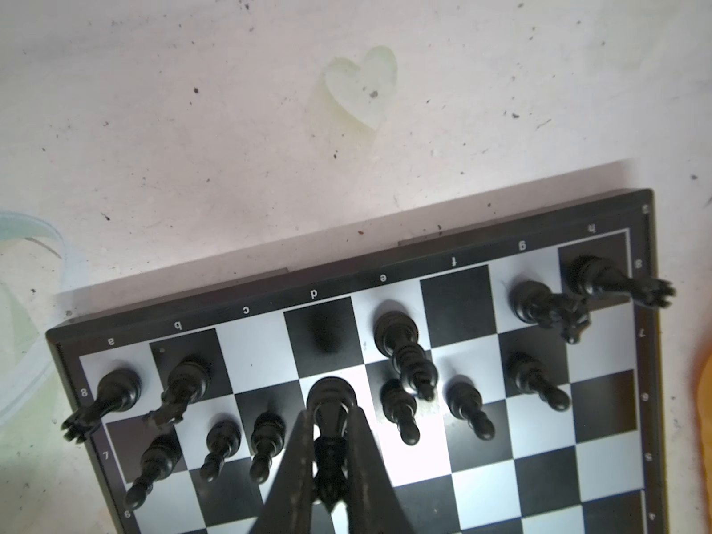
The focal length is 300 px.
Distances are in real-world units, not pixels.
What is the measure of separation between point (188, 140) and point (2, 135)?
8.7 centimetres

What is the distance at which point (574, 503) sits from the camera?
0.552ft

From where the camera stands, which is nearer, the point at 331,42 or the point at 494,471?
the point at 331,42

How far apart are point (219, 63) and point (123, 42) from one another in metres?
0.044

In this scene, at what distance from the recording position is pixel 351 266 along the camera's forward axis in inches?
5.33

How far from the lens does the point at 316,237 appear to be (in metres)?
0.147

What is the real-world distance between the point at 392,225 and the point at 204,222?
92mm

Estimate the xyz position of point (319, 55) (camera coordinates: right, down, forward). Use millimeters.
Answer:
(-17, -90, 134)

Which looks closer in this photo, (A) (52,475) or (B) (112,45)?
(B) (112,45)

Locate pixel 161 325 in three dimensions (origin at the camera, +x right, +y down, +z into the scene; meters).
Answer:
(-0.089, 0.025, 0.130)

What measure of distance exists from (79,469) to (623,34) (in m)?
0.343

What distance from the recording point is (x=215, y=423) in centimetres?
14.1

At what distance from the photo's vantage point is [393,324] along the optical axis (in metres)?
0.132

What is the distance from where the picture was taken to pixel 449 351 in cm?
14.6

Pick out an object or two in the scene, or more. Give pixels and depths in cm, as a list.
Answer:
- c-pawn (267,439): 13.7 cm
- e-pawn (398,410): 13.7 cm
- board (516,461): 16.0 cm

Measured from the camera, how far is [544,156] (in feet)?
0.498

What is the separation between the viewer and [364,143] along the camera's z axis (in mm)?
142
